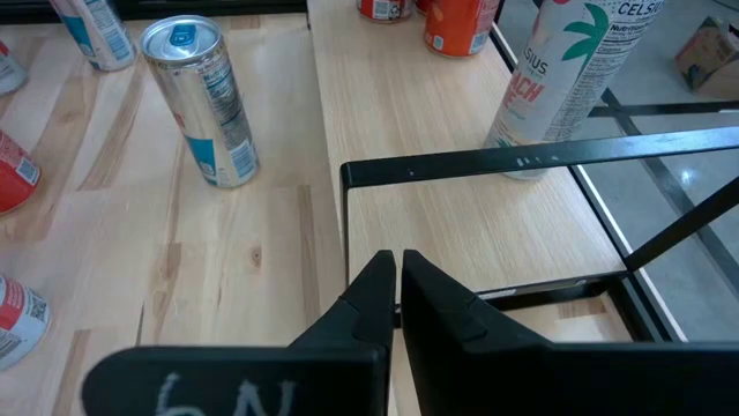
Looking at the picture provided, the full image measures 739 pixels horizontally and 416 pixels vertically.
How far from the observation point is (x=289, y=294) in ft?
0.940

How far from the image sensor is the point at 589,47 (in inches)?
7.91

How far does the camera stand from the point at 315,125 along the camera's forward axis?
389mm

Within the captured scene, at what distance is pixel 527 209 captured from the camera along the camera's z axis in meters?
0.283

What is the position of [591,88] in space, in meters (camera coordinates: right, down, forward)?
(0.135, -0.069, 0.223)

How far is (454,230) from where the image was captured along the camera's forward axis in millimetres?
271

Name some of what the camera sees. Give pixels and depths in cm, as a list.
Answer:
- tall white can [565,69]: 21.6 cm
- slim silver-and-blue can [208,98]: 26.0 cm

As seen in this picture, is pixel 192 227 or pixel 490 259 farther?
pixel 192 227

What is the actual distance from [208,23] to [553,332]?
331mm

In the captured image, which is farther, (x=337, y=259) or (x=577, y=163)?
(x=337, y=259)

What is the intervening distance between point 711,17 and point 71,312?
2.517 meters

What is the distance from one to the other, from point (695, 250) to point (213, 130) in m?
1.635

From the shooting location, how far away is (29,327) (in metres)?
0.247

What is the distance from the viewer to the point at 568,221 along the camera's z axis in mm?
279

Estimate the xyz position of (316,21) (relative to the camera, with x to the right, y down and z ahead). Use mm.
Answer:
(-56, -205, 420)

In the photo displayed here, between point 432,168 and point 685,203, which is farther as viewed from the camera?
point 685,203

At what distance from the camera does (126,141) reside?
1.206 ft

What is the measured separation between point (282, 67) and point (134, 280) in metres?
0.280
